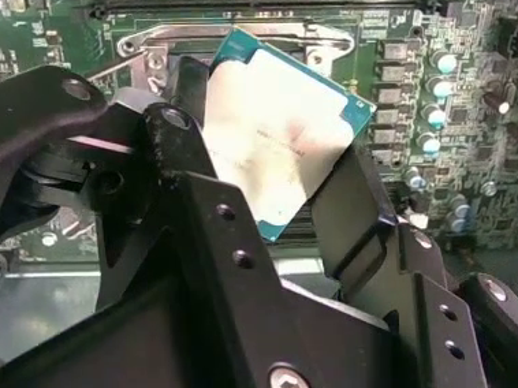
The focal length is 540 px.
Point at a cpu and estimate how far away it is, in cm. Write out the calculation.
Location: (279, 131)
Edges: (206, 83), (326, 177)
Apparent span = √((326 - 206)² + (177 - 83)²) = 152 px
Physical span ≈ 4.3 cm
Depth = focal length · physical span / apparent span = 540 · 4.3 / 152 = 15.3 cm
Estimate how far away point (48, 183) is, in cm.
10.1
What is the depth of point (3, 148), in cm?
8.2
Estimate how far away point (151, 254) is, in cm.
9.1
